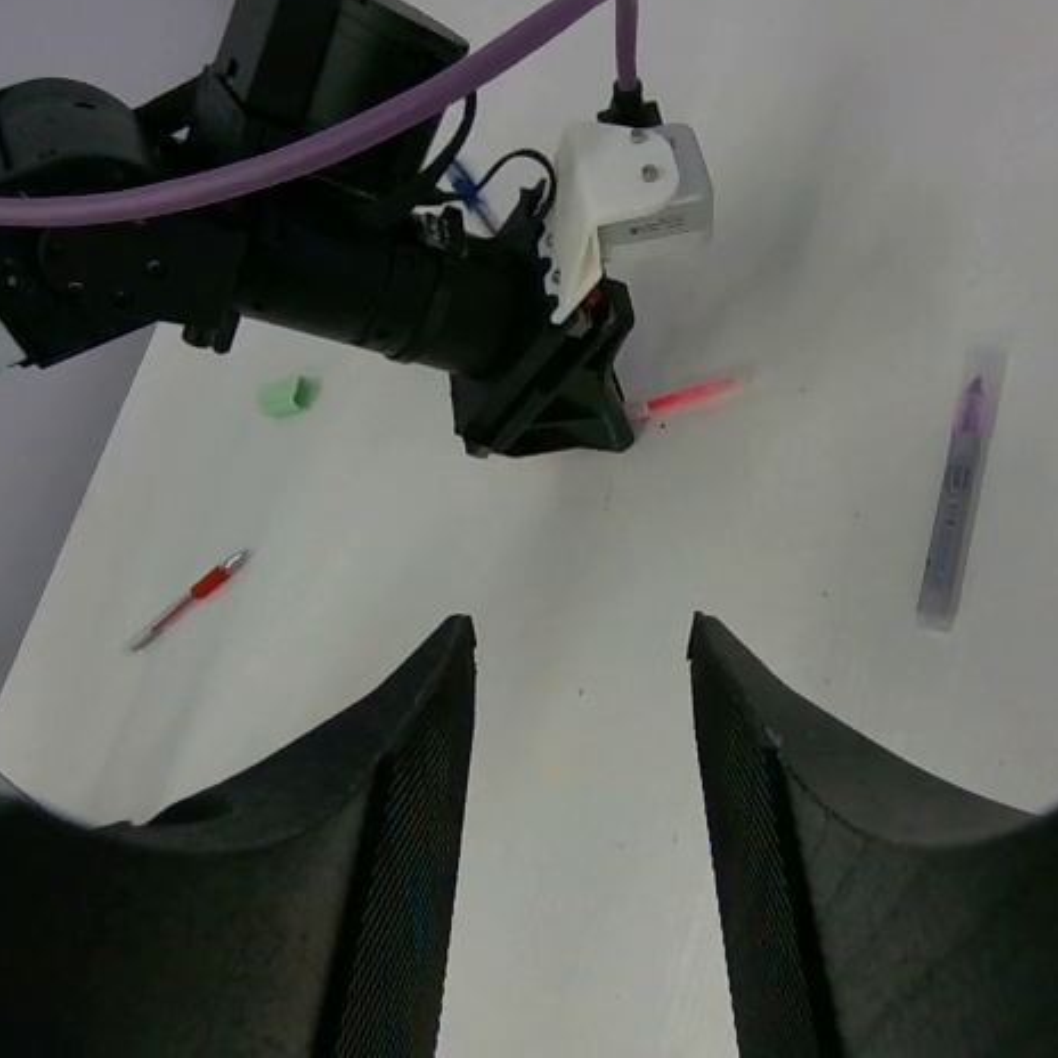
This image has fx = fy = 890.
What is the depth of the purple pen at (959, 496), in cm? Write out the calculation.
Real size ≈ 12.0 cm
Opposite edges: (933, 629), (988, 349)
Size in the image = √((988 − 933)² + (629 − 349)²) = 285 px
Distance = focal length × real size ÷ size in the image = 890 × 12.0 ÷ 285 = 37.5 cm
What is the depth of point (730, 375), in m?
0.437
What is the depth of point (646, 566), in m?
0.429
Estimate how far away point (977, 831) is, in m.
0.066
